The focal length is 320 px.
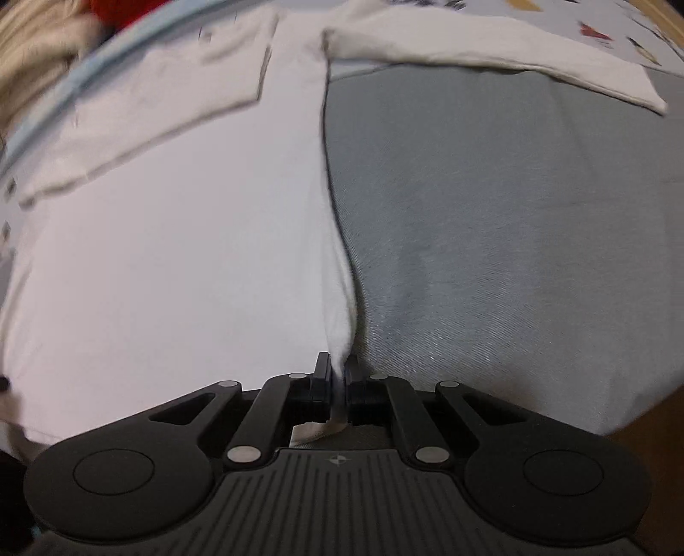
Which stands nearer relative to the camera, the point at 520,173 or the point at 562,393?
the point at 562,393

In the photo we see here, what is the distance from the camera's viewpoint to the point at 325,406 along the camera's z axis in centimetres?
9.5

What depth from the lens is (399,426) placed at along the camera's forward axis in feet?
0.230

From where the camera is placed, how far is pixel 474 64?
0.832ft

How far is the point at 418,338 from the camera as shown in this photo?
0.624 feet

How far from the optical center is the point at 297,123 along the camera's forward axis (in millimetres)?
260

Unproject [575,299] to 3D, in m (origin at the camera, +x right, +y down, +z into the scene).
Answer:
(0.163, 0.009, 0.176)

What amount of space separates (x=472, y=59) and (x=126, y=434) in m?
0.388

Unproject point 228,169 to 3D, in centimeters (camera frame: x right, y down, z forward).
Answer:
(-9.7, -10.4, 25.8)

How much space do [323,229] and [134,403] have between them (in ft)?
0.688

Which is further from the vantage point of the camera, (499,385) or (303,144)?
(303,144)

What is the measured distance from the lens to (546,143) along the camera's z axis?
21.6 cm

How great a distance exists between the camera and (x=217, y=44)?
0.334 meters

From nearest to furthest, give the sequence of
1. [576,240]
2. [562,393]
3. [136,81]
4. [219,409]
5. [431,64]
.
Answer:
[219,409], [562,393], [576,240], [431,64], [136,81]

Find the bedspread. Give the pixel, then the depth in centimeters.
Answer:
(513, 214), 20.3 centimeters

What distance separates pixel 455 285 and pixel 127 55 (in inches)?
30.15

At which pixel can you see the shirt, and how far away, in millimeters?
(171, 239), 249 millimeters

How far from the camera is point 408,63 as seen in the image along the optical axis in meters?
0.271

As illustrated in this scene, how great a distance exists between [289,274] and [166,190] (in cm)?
16.3
